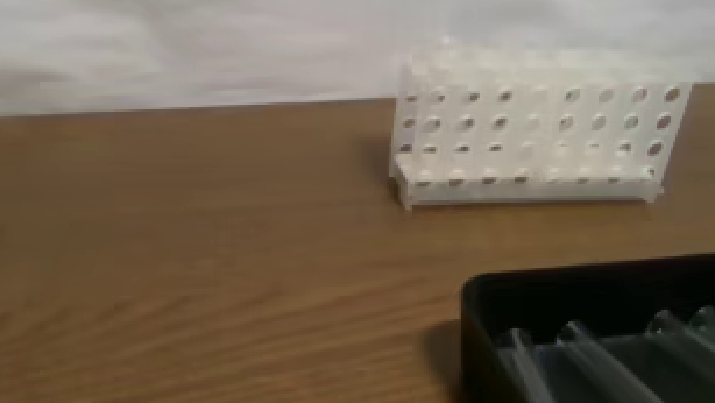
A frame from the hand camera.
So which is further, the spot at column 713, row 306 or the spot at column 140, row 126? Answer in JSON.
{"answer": "spot at column 140, row 126"}
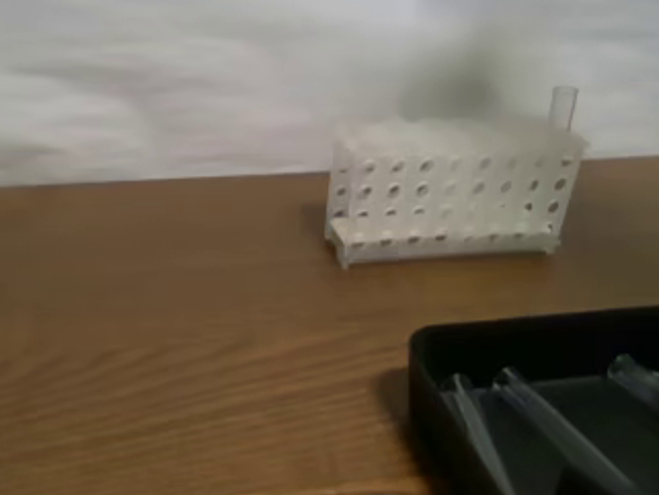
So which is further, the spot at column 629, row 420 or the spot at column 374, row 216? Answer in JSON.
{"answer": "spot at column 374, row 216"}
